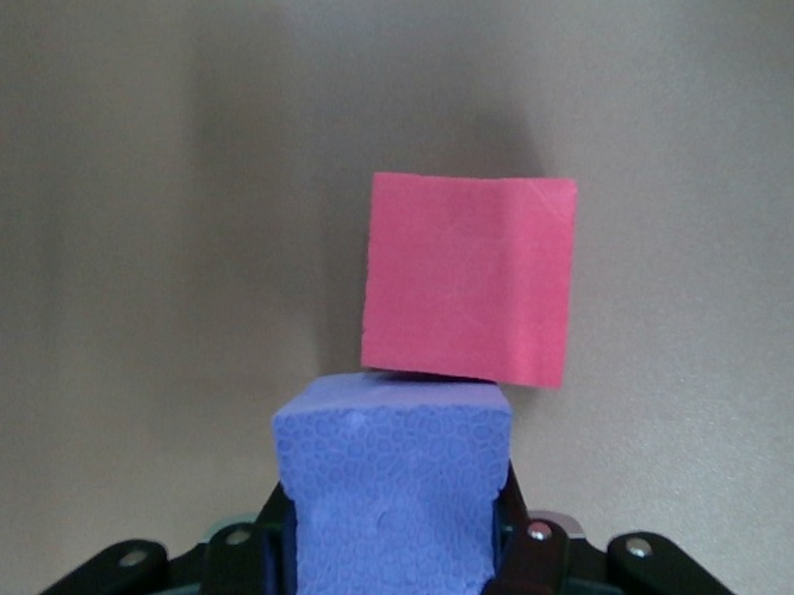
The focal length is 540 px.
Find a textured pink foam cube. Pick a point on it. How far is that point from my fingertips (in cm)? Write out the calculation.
Where the fingertips would meet: pixel (401, 480), depth ~ 16.4 cm
Textured pink foam cube: pixel (469, 254), depth ~ 15.7 cm
Forward = object depth - fingertip depth = 15.7 - 16.4 = -0.7 cm
Right of the fingertips ~ 2.0 cm
Down from the fingertips ~ -6.8 cm
Total distance = sqrt(forward**2 + right**2 + down**2) = sqrt((-0.7)**2 + 2.0**2 + (-6.8)**2) = 7.1 cm
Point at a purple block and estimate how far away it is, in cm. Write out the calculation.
Pixel: (395, 462)
Edges: (289, 494), (496, 494)
Size in pixels = 496 - 289 = 207 px
Actual size ~ 5.1 cm
Distance = focal length * actual size / size in pixels = 540 * 5.1 / 207 = 13.3 cm
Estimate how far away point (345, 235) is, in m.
0.227
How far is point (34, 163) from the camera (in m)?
0.254
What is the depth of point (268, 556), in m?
0.111
